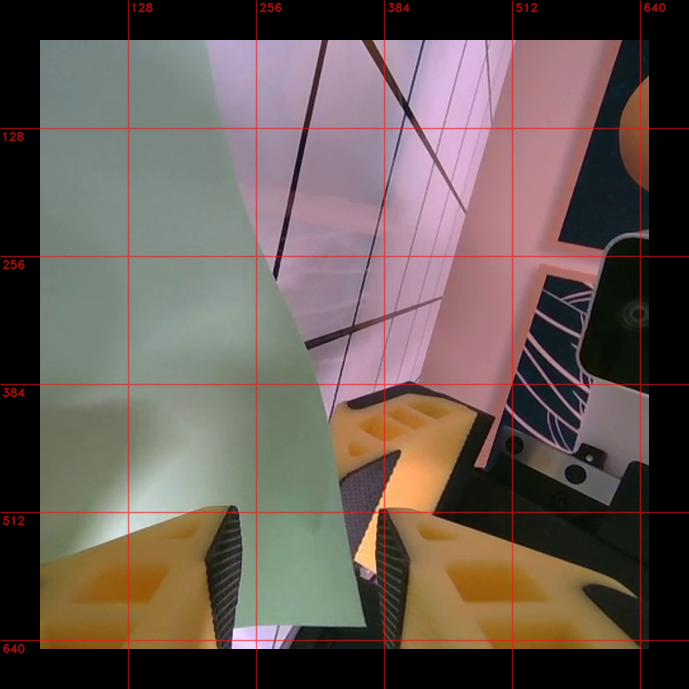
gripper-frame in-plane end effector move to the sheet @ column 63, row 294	Left: 3.6 cm / up: 4.7 cm
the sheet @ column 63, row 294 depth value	7.4 cm
